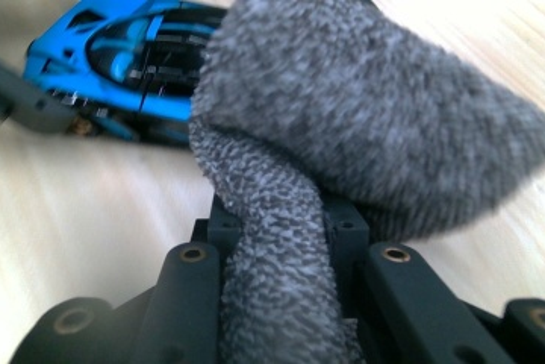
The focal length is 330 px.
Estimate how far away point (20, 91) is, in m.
0.115
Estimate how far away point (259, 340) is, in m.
0.062
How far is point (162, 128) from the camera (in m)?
0.130
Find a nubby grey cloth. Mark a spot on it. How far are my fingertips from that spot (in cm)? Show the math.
Where the fingertips would meet: pixel (270, 200), depth ~ 11.2 cm
Nubby grey cloth: pixel (371, 114), depth ~ 7.4 cm
Forward = object depth - fingertip depth = 7.4 - 11.2 = -3.8 cm
Right of the fingertips ~ 2.0 cm
Down from the fingertips ~ -2.2 cm
Total distance = sqrt(forward**2 + right**2 + down**2) = sqrt((-3.8)**2 + 2.0**2 + (-2.2)**2) = 4.8 cm
